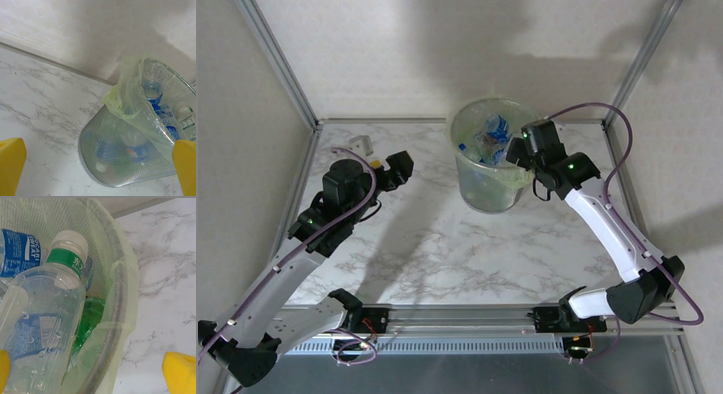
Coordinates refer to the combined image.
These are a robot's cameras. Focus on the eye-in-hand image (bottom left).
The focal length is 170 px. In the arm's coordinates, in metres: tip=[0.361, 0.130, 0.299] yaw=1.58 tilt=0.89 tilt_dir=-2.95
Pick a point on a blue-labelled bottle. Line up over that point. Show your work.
Blue-labelled bottle: pixel (13, 253)
Spot straight below the gripper: (86, 360)
Error right in the picture ≈ -0.101 m
Error up in the picture ≈ 0.125 m
Picture right, in the arm's axes = (cos(yaw), sin(yaw)) = (cos(1.58), sin(1.58)) = (-0.009, 1.000)
Picture up, in the arm's axes = (-sin(yaw), cos(yaw)) = (-1.000, -0.009)
Move = error right × picture right + error up × picture up = -0.101 × (-0.009, 1.000) + 0.125 × (-1.000, -0.009) = (-0.124, -0.102) m
Target = tip + move = (0.361, 0.130) + (-0.124, -0.102) = (0.237, 0.028) m
Distance to move = √((-0.124)² + (-0.102)²) = 0.161 m
Already lined up (within 0.02 m)? 0.161 ≥ 0.02, so no
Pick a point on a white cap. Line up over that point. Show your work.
White cap: pixel (71, 240)
Spot straight below the gripper: (86, 360)
Error right in the picture ≈ -0.022 m
Error up in the picture ≈ 0.116 m
Picture right, in the arm's axes = (cos(yaw), sin(yaw)) = (cos(1.58), sin(1.58)) = (-0.009, 1.000)
Picture up, in the arm's axes = (-sin(yaw), cos(yaw)) = (-1.000, -0.009)
Move = error right × picture right + error up × picture up = -0.022 × (-0.009, 1.000) + 0.116 × (-1.000, -0.009) = (-0.116, -0.023) m
Target = tip + move = (0.361, 0.130) + (-0.116, -0.023) = (0.245, 0.107) m
Distance to move = √((-0.116)² + (-0.023)²) = 0.118 m
Already lined up (within 0.02 m)? 0.118 ≥ 0.02, so no
